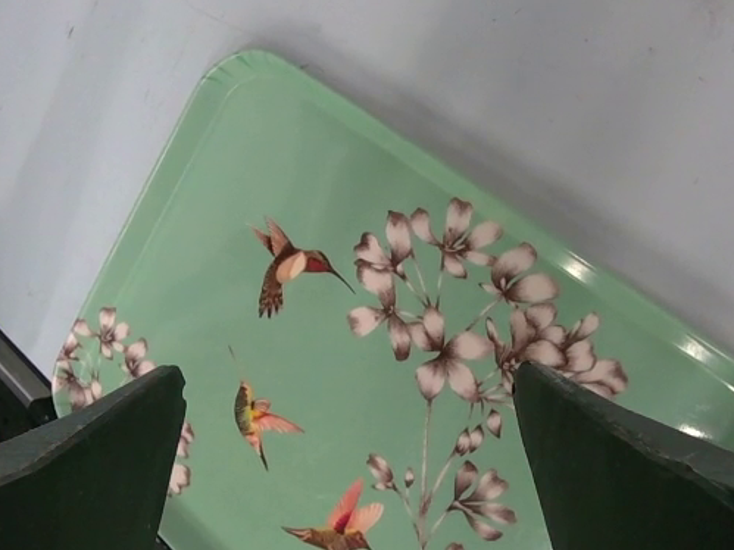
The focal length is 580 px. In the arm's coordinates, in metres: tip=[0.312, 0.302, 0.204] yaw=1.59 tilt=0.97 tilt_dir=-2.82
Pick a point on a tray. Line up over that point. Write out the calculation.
Tray: at (361, 519)
Going straight down, the gripper lands at: (485, 344)
Error right in the image ≈ -0.076 m
Error up in the image ≈ -0.108 m
Image right, in the arm's axes = (cos(yaw), sin(yaw)) = (cos(1.59), sin(1.59)) = (-0.019, 1.000)
Image up, in the arm's axes = (-sin(yaw), cos(yaw)) = (-1.000, -0.019)
Move = error right × image right + error up × image up = -0.076 × (-0.019, 1.000) + (-0.108) × (-1.000, -0.019) = (0.109, -0.074) m
Goal = tip + move = (0.312, 0.302) + (0.109, -0.074) = (0.421, 0.228) m
Distance to move = √(0.109² + (-0.074)²) = 0.132 m
Lined up to begin with (within 0.02 m)? 0.132 ≥ 0.02, so no
